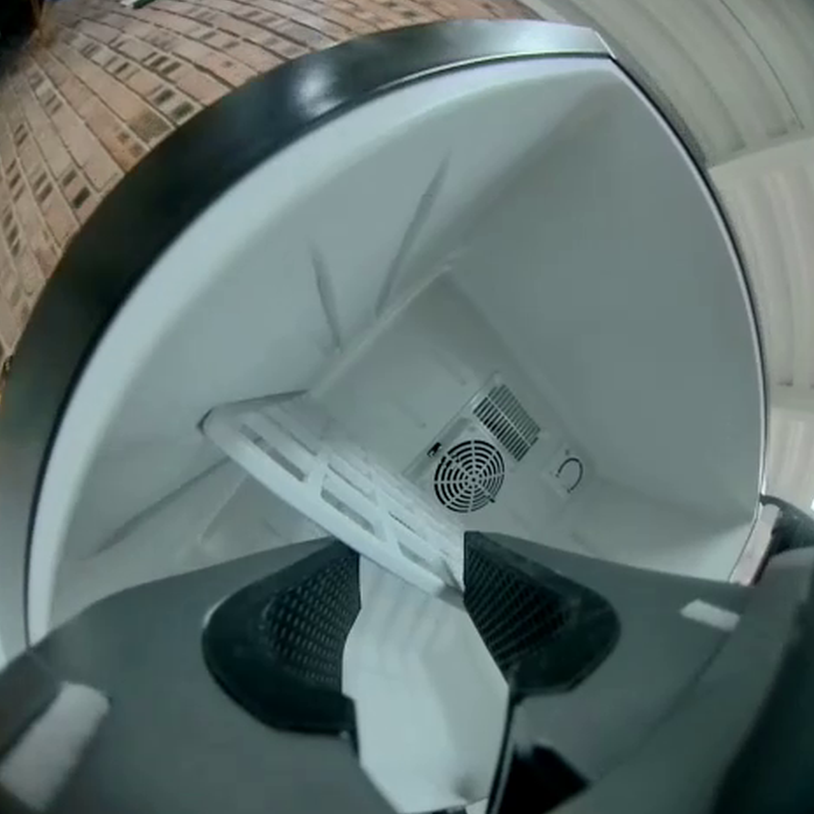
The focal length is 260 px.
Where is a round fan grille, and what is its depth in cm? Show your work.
Position in the image: (468, 480)
Edges: (456, 512), (482, 440)
Size in the image = sqrt((482 - 456)**2 + (512 - 440)**2) = 77 px
True size ~ 8.2 cm
Depth = focal length * true size / size in the image = 260 * 8.2 / 77 = 27.7 cm
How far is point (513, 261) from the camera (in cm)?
18.1
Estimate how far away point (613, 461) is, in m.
0.28
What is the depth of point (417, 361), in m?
0.25
